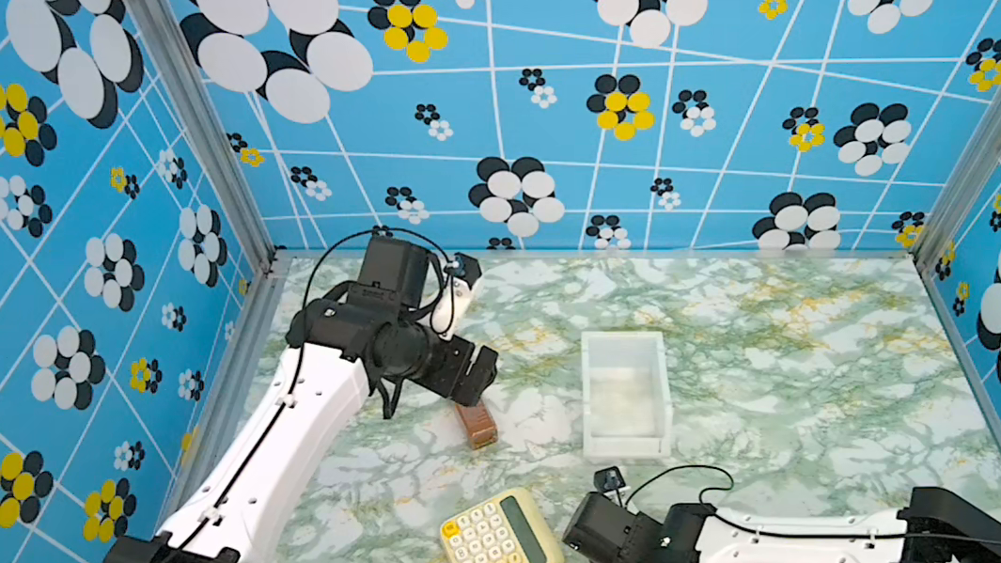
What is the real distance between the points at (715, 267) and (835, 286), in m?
0.202
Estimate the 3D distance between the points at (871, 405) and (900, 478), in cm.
11.8
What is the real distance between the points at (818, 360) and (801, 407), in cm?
9.9
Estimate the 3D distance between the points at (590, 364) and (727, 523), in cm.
42.6
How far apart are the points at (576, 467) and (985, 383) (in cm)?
67.4
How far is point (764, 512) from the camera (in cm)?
92.7
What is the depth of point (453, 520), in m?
0.901
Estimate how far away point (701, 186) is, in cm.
117.0
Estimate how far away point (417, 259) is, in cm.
65.4
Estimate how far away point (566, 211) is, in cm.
120.9
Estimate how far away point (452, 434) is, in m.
1.001
